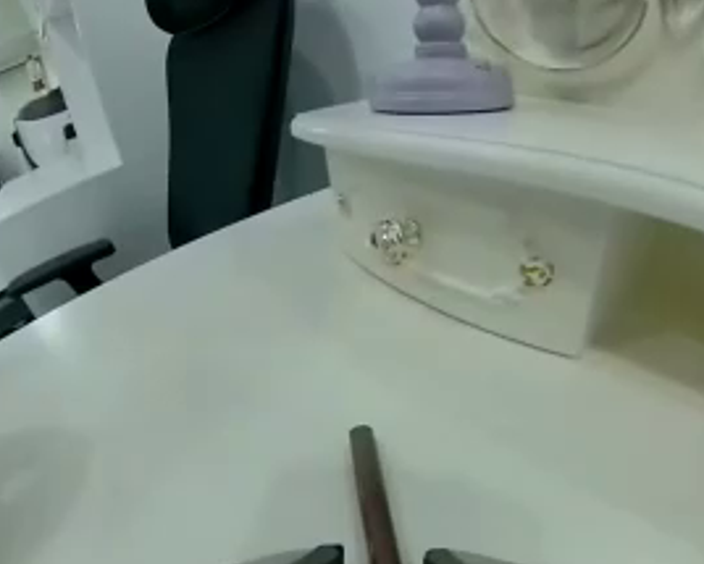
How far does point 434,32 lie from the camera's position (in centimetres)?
18.1

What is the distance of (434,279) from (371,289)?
1.98 inches

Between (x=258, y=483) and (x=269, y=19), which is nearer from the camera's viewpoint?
(x=258, y=483)

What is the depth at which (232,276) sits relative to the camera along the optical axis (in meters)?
0.271

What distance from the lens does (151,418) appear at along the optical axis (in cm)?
16.6

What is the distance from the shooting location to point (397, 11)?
390 millimetres

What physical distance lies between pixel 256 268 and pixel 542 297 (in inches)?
7.50

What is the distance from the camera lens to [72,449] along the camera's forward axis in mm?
156

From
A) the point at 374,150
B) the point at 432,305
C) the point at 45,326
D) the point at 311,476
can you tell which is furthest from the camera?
the point at 45,326

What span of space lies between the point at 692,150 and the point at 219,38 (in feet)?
1.952

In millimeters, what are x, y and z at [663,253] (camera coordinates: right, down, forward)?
(177, -23, 192)

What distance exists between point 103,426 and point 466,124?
8.35 inches

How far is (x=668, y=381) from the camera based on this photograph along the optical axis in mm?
136

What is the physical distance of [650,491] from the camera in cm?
9.8

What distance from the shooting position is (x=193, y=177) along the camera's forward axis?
0.662m

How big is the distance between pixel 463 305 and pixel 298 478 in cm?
10.8

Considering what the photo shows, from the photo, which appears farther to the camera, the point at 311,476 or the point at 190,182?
the point at 190,182

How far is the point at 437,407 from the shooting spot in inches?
5.79

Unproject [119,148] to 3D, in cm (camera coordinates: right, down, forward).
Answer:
(-53.4, -32.2, 86.7)

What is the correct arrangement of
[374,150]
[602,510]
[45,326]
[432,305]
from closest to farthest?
1. [602,510]
2. [374,150]
3. [432,305]
4. [45,326]

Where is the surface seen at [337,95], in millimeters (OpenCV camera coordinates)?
(-22, -253, 533)

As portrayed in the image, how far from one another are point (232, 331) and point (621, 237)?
19.0 cm

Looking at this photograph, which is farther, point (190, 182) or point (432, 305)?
point (190, 182)
